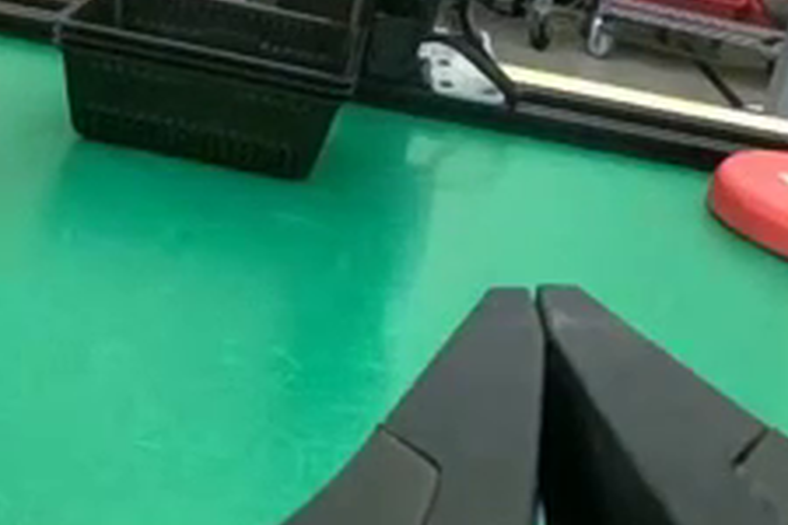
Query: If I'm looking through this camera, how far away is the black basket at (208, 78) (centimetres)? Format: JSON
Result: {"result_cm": 56.2}
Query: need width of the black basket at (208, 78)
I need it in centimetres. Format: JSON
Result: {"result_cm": 13.6}
